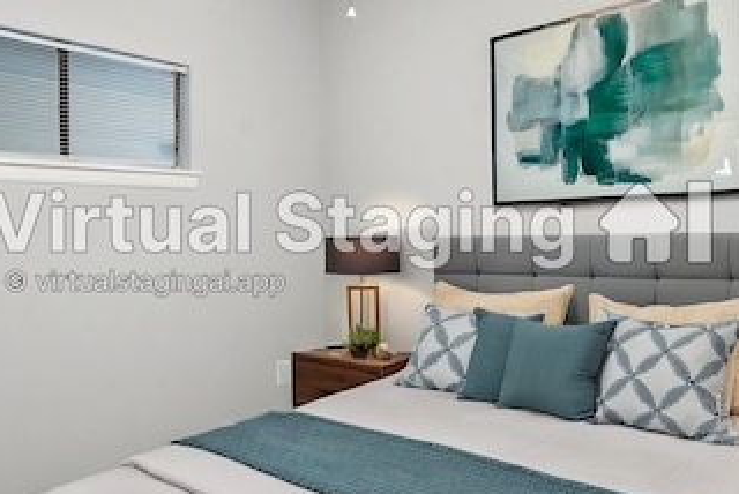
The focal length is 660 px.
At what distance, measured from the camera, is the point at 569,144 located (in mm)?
3186

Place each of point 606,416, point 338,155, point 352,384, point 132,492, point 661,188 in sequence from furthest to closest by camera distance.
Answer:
point 338,155, point 352,384, point 661,188, point 606,416, point 132,492

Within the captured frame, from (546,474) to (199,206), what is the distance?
2.43m

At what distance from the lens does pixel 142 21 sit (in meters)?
3.35

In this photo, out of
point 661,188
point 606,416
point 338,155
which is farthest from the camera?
point 338,155

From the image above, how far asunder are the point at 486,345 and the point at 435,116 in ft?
5.01

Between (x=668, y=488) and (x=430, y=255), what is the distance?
2130mm

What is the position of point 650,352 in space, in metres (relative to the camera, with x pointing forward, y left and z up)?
(2.35, -0.99, -0.37)

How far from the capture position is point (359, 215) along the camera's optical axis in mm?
4172

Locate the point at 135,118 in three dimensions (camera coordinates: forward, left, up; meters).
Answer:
(3.46, 1.25, 0.69)

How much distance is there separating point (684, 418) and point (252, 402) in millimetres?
2480

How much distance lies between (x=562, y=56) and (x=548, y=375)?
1.60 m

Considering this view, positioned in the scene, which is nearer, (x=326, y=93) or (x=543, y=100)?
(x=543, y=100)

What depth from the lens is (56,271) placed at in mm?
3048

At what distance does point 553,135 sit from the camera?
3.24m

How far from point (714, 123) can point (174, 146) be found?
267cm

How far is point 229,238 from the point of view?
12.4ft

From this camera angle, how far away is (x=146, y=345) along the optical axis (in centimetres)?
340

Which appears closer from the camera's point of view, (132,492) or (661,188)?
(132,492)

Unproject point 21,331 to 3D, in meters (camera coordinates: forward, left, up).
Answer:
(2.94, 1.57, -0.38)

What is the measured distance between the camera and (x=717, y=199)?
282 cm

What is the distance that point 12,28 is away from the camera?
9.49 feet

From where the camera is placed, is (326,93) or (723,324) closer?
(723,324)
